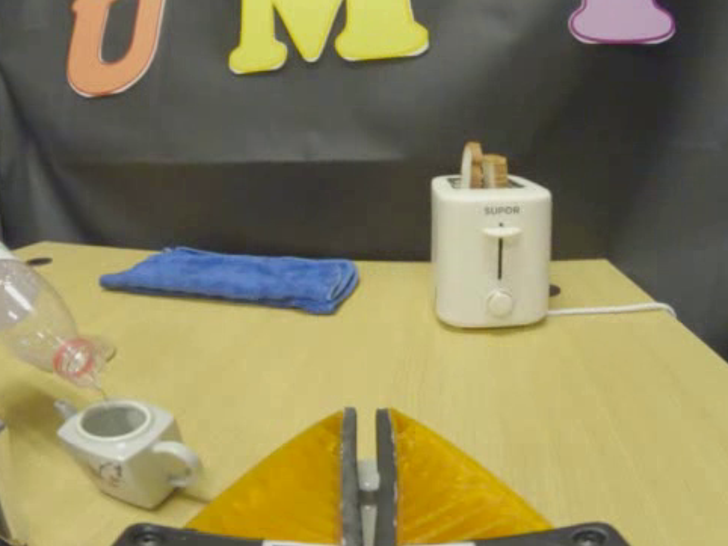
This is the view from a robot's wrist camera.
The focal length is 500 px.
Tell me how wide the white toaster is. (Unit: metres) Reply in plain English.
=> Close to 0.132 m.
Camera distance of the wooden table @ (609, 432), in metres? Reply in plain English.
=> Depth: 0.313 m.
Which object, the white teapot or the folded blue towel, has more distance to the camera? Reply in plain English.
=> The farther one is the folded blue towel.
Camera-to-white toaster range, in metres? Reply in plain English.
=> I'd estimate 0.511 m.
